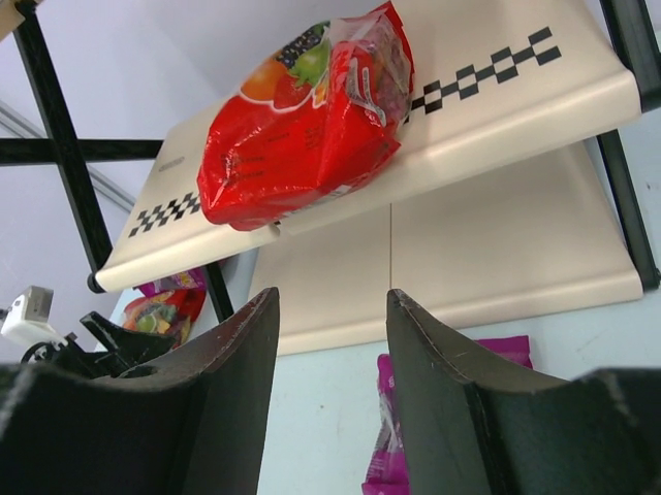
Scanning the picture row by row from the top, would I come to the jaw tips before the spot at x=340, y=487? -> Yes
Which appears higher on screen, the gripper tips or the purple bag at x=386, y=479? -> The gripper tips
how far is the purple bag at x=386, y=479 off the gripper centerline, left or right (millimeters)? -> Right: 42 mm
